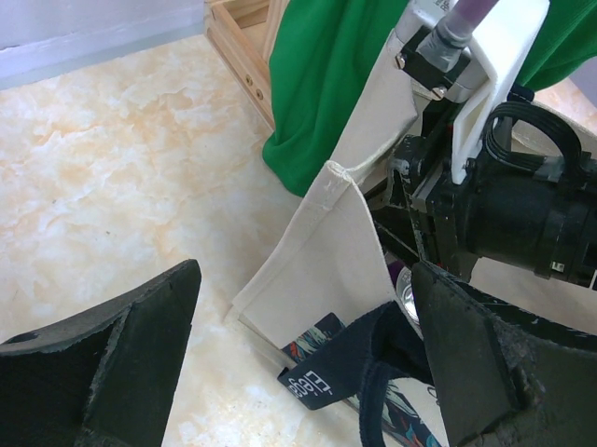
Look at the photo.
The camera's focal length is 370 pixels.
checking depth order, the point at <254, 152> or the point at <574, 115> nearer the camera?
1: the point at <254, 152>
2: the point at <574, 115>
1
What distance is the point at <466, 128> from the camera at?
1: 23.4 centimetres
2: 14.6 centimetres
2
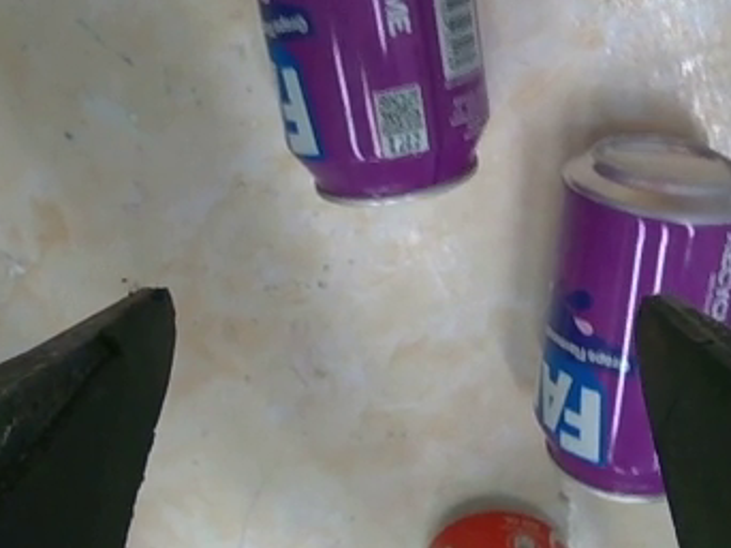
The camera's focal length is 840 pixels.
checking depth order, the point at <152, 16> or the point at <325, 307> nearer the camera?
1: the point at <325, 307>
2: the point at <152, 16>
2
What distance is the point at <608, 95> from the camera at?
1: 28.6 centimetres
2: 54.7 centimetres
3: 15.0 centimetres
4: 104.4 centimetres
1
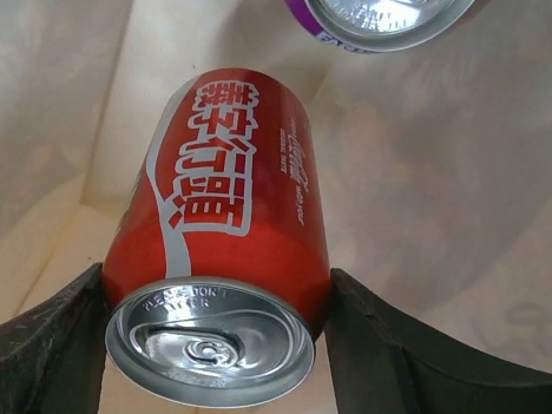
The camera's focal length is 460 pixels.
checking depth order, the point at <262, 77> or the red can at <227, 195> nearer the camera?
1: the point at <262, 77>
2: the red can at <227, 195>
2
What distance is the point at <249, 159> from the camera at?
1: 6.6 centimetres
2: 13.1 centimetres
2
